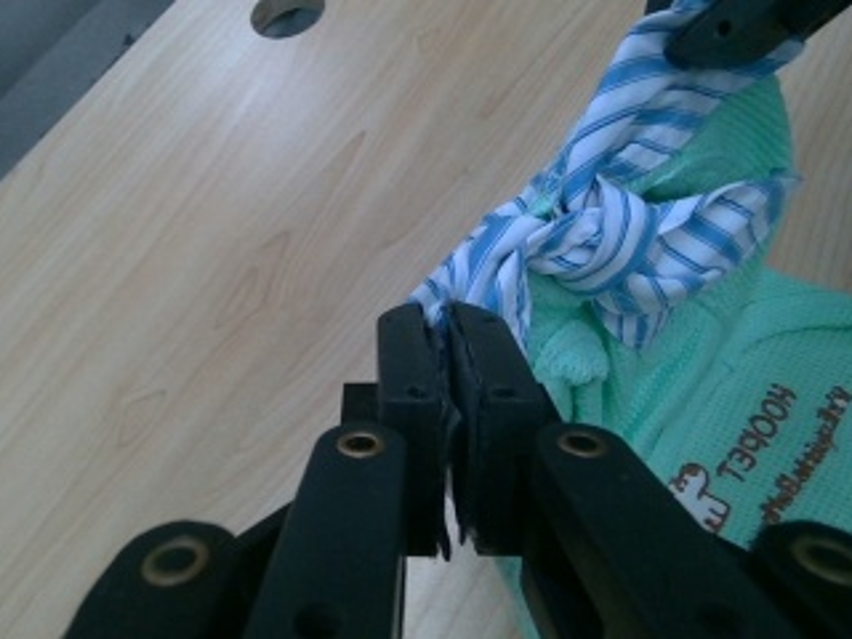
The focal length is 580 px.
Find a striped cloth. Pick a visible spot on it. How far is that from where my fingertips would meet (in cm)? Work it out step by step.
Where the fingertips would meet: at (425, 358), depth ≈ 11.4 cm
Striped cloth: at (632, 251), depth ≈ 10.4 cm
Ahead = object depth − fingertip depth = 10.4 − 11.4 = -1.0 cm
Right of the fingertips ≈ 3.7 cm
Down from the fingertips ≈ -2.0 cm
Straight-line distance = √(ahead² + right² + down²) = √((-1.0)² + 3.7² + (-2.0)²) = 4.3 cm
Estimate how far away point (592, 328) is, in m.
0.126
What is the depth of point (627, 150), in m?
0.130
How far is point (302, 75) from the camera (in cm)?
34.0
